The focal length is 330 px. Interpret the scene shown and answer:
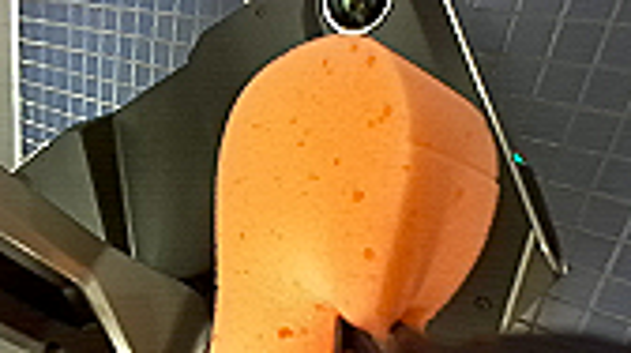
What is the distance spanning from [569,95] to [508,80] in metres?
0.074

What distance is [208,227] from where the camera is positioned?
1.196 feet

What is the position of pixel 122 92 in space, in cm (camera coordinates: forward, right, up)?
(72.7, -41.1, 19.5)

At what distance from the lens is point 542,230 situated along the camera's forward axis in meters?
0.207

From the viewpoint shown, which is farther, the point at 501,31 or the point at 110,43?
the point at 110,43

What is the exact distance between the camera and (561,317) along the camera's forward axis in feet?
1.554

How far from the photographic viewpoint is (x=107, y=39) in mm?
716

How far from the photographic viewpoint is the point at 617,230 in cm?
43.3

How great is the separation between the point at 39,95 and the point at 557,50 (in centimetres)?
109.9

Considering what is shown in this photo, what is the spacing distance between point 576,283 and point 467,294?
1.198ft

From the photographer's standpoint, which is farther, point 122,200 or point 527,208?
point 122,200

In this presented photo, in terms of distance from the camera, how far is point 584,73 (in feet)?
1.363

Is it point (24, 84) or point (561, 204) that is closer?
point (561, 204)

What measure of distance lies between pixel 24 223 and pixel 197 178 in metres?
0.180

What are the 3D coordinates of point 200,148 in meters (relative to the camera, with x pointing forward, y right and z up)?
(0.367, -0.118, 0.035)

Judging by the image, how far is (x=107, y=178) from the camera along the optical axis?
16.34 inches

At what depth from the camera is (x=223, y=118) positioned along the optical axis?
1.029 feet

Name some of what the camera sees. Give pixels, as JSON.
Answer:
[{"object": "orange sponge", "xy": [358, 189]}]
